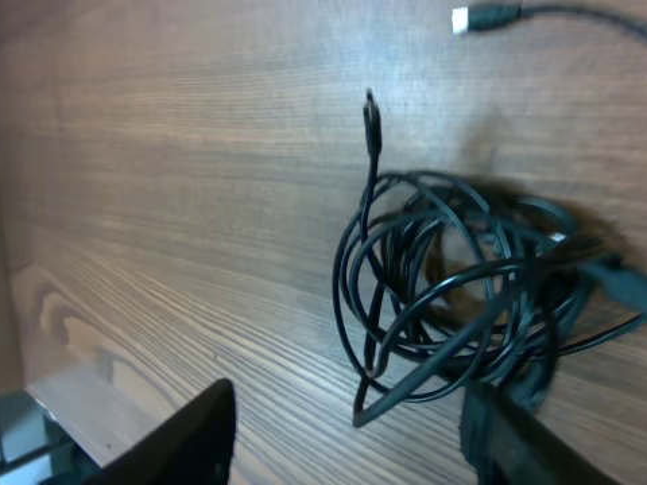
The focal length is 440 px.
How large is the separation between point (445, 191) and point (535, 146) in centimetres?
4.1

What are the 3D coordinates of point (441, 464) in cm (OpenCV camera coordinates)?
(6.3, 11.7, 22.6)

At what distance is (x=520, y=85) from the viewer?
173 millimetres

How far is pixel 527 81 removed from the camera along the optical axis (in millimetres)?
171

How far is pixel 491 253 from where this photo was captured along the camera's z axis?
189 mm

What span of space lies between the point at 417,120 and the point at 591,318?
0.116m

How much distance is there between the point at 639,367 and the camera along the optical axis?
15.9 centimetres

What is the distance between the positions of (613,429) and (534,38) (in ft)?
0.529

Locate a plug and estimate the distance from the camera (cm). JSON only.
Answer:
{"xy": [471, 20], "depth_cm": 17.9}

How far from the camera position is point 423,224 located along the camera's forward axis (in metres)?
0.202

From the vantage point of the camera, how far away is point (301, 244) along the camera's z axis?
271 millimetres

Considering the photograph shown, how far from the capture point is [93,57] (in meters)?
0.415

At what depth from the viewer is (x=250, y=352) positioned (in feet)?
1.059

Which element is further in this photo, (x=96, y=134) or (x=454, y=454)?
(x=96, y=134)

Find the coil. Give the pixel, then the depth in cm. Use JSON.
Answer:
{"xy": [471, 297], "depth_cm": 20.1}

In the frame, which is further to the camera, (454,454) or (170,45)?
(170,45)

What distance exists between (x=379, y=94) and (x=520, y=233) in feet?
0.335

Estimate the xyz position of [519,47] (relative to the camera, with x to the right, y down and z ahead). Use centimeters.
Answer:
(8.0, -8.0, 17.1)

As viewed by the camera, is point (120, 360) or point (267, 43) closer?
point (267, 43)
